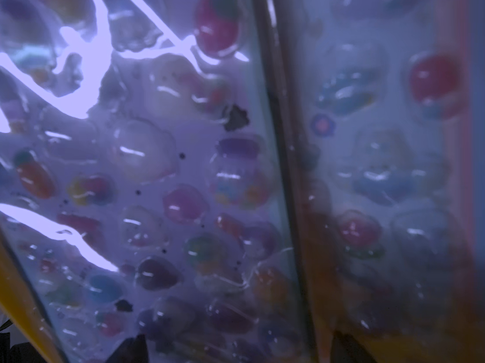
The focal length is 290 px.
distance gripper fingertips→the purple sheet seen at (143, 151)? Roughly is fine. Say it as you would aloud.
Three inches.
